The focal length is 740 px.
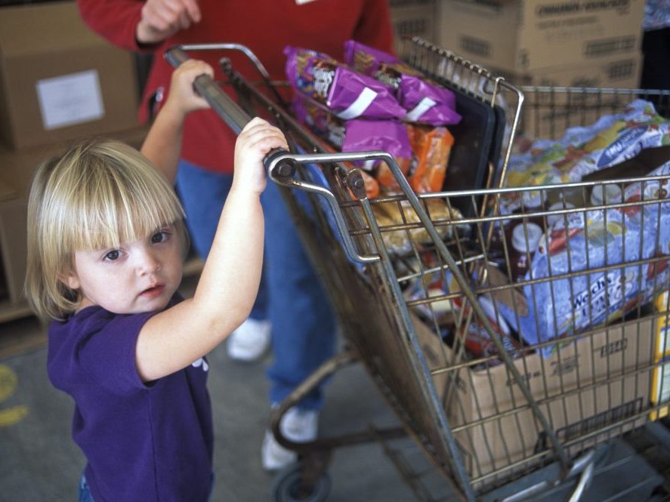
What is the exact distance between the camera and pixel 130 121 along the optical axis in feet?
8.45

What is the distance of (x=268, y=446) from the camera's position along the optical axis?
196 cm

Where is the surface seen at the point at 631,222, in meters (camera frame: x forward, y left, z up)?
(1.23, -0.50, 0.05)

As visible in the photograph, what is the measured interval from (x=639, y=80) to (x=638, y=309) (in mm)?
1492

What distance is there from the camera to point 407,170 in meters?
1.30

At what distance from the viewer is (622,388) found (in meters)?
1.33

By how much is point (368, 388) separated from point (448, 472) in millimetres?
1021

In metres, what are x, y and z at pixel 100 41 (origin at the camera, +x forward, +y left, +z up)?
(2.41, 0.76, 0.68)

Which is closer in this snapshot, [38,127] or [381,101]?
[381,101]

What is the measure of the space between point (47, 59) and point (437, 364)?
65.4 inches

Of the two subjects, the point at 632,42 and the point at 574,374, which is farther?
the point at 632,42

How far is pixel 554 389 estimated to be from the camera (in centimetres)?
131

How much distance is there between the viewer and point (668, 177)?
1.11 m

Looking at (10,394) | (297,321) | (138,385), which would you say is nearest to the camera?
(138,385)

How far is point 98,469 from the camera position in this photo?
1.20 m

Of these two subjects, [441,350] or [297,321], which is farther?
[297,321]

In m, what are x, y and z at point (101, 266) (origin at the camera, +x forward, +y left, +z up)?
(1.10, 0.34, -0.02)

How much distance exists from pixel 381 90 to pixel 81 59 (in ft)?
4.98

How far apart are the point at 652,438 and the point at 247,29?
1.27 meters

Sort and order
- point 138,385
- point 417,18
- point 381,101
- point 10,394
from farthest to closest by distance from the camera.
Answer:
1. point 417,18
2. point 10,394
3. point 381,101
4. point 138,385

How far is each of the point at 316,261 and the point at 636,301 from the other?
2.02 ft

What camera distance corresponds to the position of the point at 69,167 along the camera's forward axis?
3.68 ft

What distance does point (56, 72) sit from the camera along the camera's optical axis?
2.36 m
